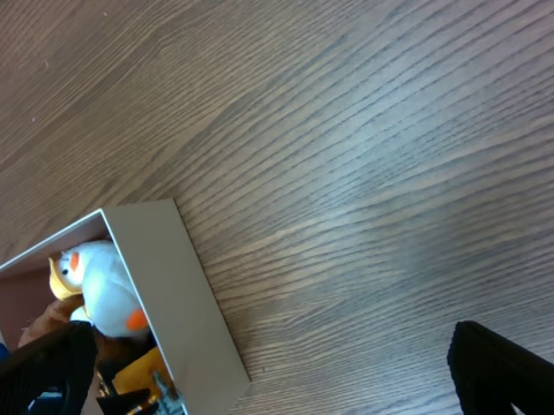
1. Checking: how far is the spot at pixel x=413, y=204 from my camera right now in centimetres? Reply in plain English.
Looking through the camera, the spot at pixel x=413, y=204 is about 28.5 cm away.
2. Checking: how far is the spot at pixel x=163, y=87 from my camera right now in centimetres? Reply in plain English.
Looking through the camera, the spot at pixel x=163, y=87 is about 35.0 cm away.
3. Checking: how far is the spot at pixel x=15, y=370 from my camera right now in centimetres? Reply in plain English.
Looking through the camera, the spot at pixel x=15, y=370 is about 6.6 cm away.
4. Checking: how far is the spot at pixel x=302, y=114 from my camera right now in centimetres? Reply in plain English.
Looking through the camera, the spot at pixel x=302, y=114 is about 30.6 cm away.
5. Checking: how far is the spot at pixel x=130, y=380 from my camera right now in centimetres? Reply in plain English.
Looking through the camera, the spot at pixel x=130, y=380 is about 28.2 cm away.
